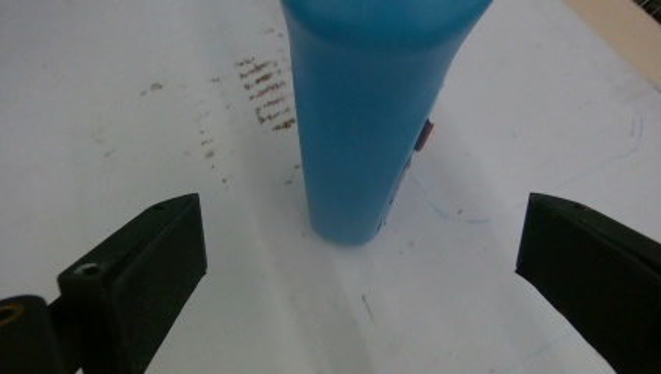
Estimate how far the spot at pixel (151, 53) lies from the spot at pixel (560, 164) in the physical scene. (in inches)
I'd say 12.2 inches.
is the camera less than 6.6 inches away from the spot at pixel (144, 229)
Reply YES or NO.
YES
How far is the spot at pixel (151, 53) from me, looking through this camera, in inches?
The spot at pixel (151, 53) sits about 10.4 inches away.
